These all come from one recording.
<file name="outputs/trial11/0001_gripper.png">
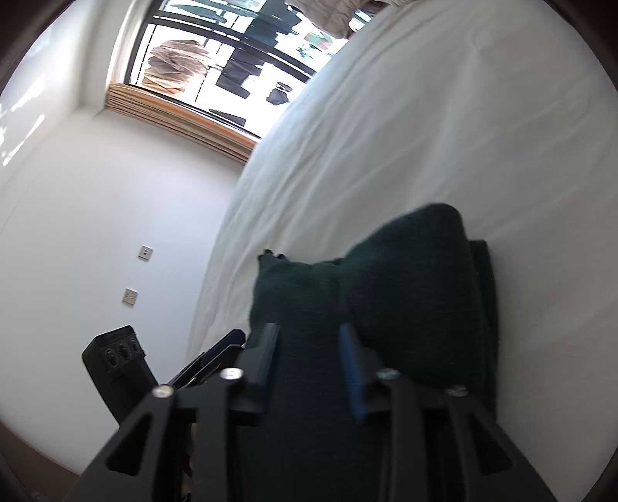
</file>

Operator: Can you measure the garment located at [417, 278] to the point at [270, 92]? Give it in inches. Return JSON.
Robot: {"result_in": 133.3}
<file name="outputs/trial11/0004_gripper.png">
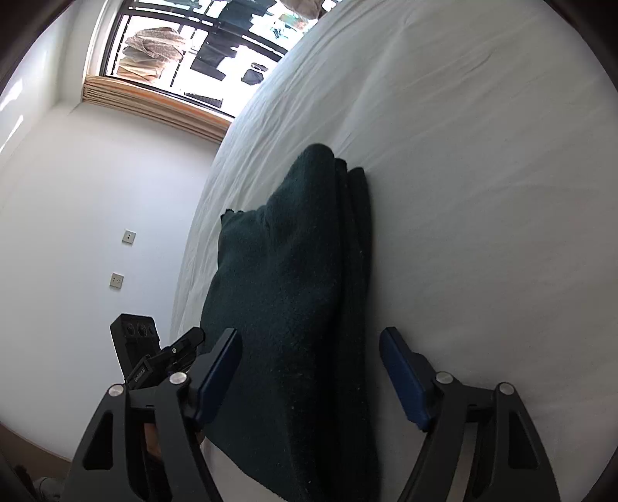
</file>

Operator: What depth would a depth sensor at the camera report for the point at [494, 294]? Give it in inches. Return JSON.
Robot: {"result_in": 2.7}
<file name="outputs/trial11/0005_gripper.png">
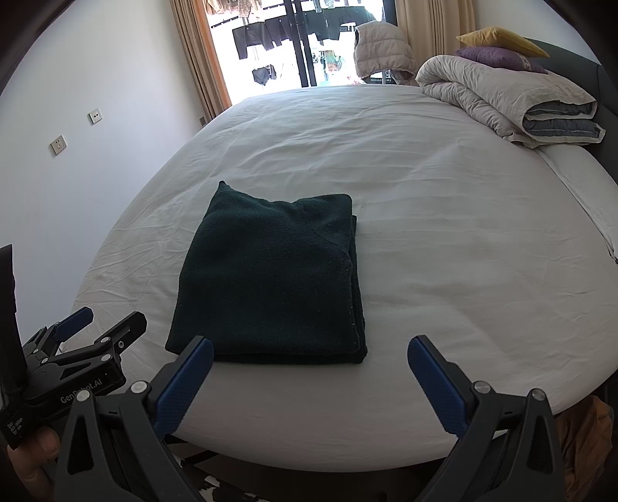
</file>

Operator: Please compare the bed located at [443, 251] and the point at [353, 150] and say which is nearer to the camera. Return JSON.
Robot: {"result": "bed located at [443, 251]"}
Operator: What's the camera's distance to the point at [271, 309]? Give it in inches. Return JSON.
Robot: {"result_in": 9.0}
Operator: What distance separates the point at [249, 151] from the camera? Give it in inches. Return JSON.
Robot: {"result_in": 22.0}
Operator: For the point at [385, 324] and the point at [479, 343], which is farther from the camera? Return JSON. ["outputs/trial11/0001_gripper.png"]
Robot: {"result": "point at [385, 324]"}
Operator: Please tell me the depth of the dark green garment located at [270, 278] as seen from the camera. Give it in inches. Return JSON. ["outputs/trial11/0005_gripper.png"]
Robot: {"result_in": 9.8}
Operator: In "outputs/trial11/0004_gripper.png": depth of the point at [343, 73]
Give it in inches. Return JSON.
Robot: {"result_in": 8.8}
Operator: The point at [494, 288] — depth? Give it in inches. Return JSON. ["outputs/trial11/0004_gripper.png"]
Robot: {"result_in": 2.7}
